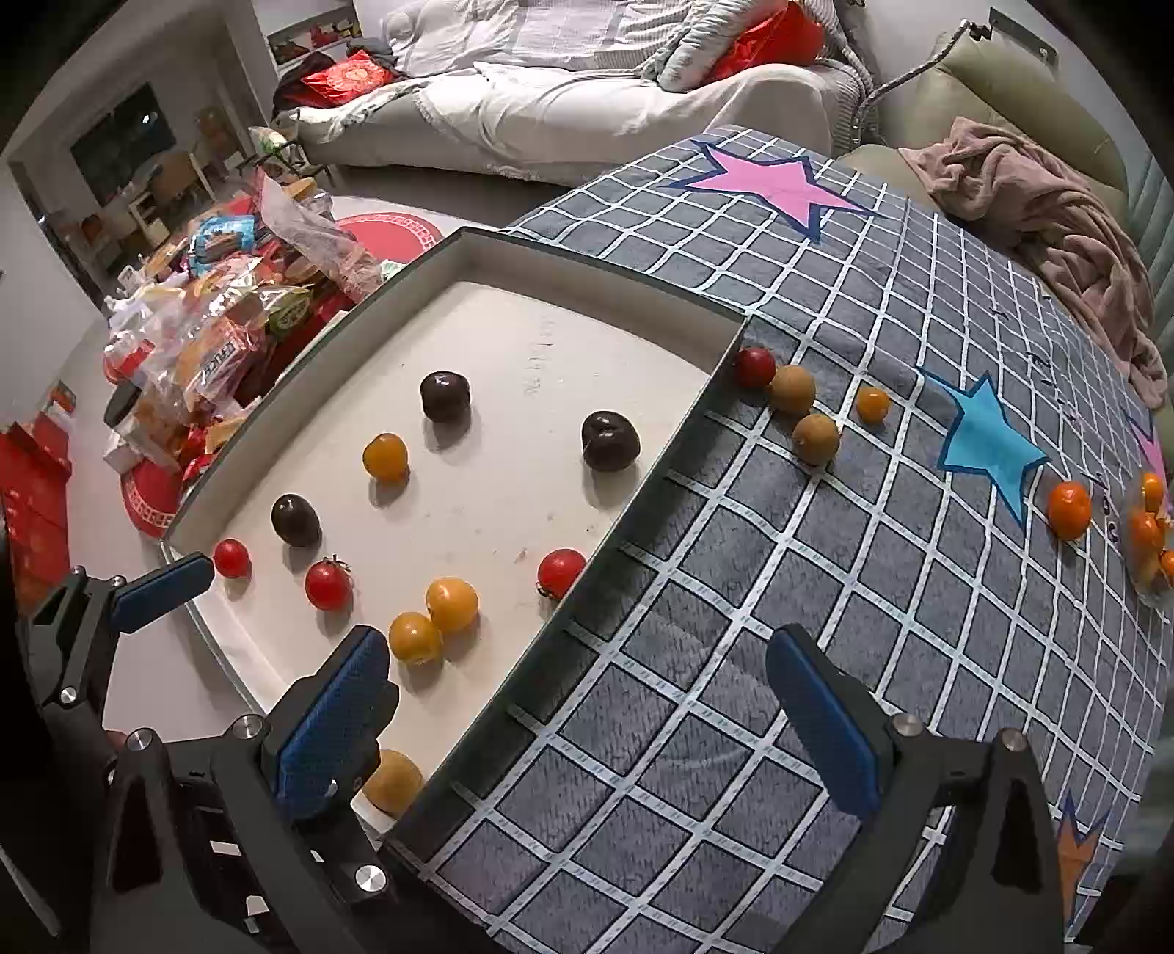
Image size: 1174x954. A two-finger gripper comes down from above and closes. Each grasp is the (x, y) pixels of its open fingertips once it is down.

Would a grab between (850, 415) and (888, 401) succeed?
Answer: Yes

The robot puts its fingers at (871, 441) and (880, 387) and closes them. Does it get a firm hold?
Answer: Yes

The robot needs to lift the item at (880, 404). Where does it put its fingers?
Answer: [[841, 364], [897, 455]]

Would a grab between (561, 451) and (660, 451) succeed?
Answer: No

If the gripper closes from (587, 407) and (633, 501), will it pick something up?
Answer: No

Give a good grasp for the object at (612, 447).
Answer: [[577, 500], [640, 412]]

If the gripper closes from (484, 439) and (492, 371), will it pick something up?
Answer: No

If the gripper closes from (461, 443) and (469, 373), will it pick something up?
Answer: Yes

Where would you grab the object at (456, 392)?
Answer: [[410, 428], [492, 387]]

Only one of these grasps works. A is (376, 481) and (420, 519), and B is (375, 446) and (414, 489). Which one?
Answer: B

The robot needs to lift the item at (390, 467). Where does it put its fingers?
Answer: [[362, 443], [430, 495]]

